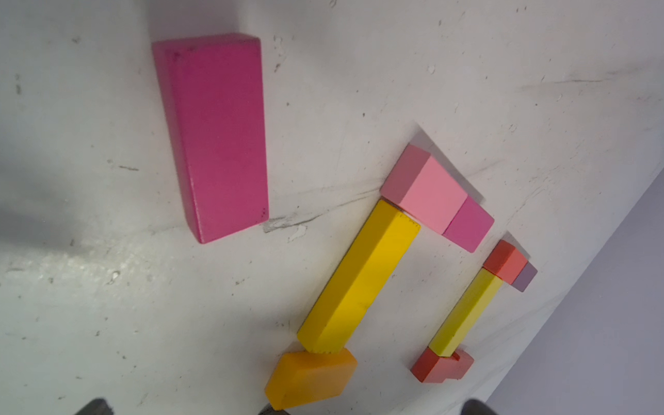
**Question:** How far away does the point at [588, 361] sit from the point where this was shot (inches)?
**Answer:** The point at [588, 361] sits about 27.3 inches away.

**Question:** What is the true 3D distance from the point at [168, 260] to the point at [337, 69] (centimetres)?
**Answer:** They're about 9.7 centimetres apart.

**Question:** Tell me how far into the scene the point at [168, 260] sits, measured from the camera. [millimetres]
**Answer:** Its depth is about 129 millimetres.

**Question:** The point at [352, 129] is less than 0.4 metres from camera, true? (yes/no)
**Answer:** Yes

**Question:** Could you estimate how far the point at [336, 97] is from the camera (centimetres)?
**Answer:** 14.8 centimetres or so.

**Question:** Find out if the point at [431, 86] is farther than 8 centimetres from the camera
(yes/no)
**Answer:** Yes

